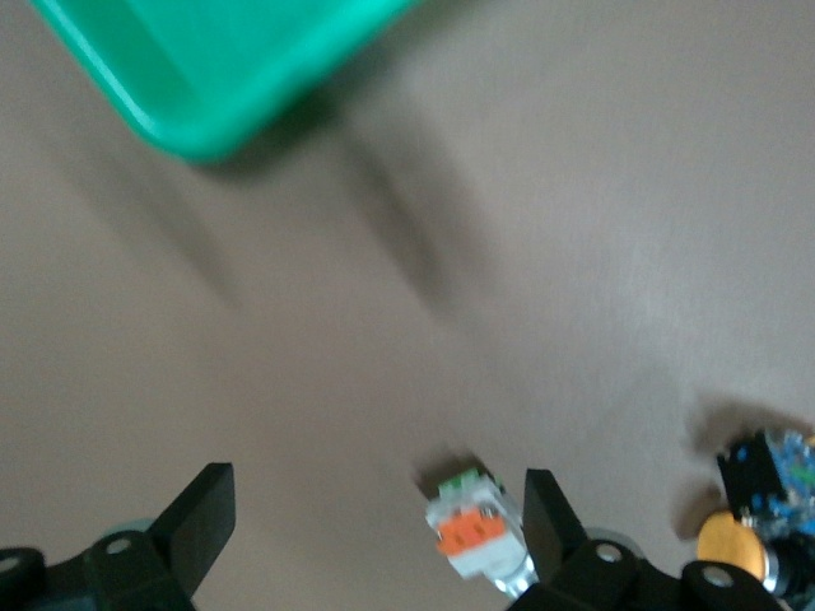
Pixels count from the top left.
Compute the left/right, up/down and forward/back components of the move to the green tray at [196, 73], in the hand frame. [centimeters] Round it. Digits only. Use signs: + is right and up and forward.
(-7, +15, +4)
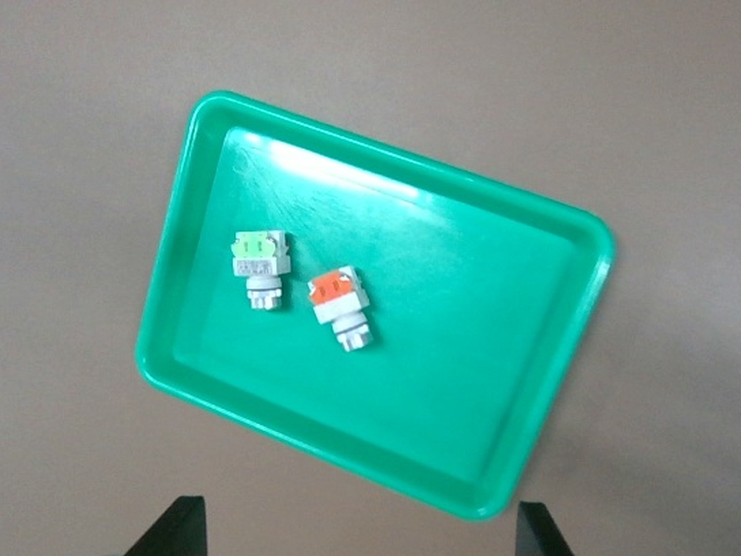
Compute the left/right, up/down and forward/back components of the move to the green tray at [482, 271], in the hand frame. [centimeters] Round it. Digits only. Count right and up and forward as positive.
(+8, +9, +25)
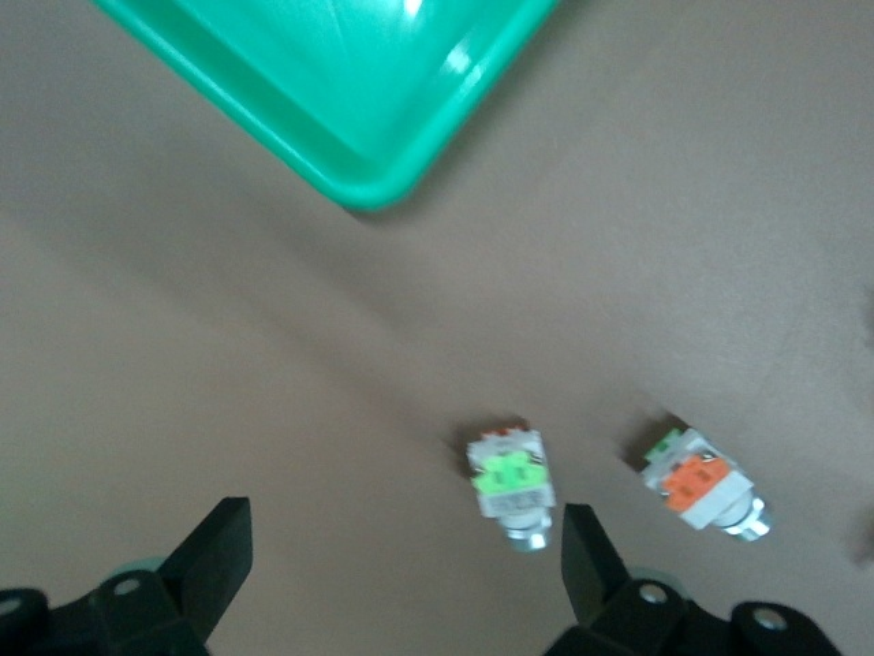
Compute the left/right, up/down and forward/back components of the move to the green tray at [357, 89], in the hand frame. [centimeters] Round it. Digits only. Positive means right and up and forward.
(-3, +17, +9)
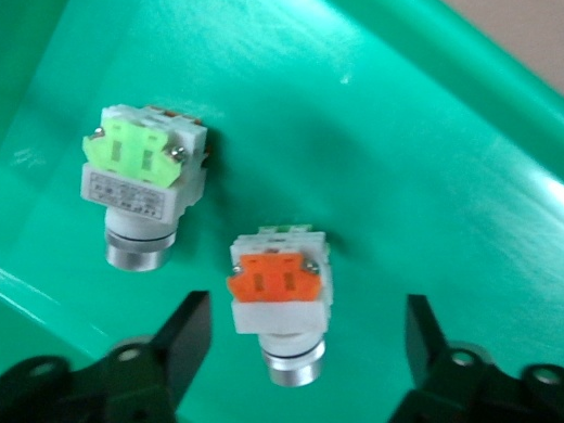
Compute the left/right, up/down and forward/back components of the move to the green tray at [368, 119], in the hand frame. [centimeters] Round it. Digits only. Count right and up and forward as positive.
(+2, +8, +1)
